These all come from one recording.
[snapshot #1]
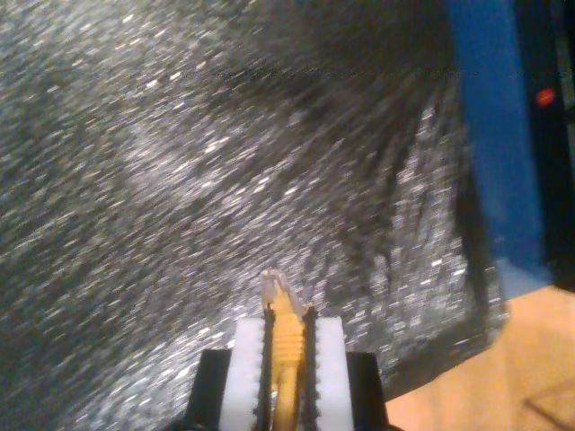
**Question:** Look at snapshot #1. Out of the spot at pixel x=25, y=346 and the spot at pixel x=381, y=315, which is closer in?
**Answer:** the spot at pixel x=25, y=346

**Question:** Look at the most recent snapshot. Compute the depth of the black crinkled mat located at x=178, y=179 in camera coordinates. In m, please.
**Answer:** around 0.305 m

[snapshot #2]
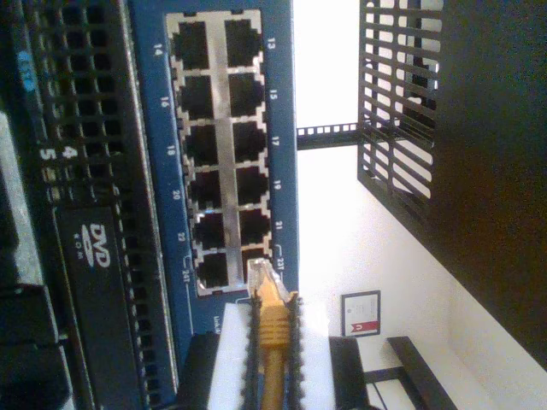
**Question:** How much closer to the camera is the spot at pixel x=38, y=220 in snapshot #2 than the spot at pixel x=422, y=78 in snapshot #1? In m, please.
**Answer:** 0.197 m

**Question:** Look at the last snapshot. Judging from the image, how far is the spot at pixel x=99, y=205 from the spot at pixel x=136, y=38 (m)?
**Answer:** around 0.046 m

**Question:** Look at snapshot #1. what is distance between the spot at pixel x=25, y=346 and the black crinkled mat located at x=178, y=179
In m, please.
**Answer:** around 0.118 m

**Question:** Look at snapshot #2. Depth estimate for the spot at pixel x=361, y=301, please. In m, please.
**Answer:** around 4.632 m

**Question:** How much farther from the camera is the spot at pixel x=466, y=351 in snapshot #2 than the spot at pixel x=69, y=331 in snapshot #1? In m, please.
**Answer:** 4.369 m

